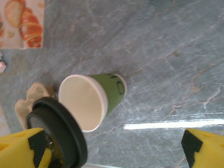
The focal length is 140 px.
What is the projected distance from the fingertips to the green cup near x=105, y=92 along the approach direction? Around 10.2 cm
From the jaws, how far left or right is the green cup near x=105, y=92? 1.2 cm left
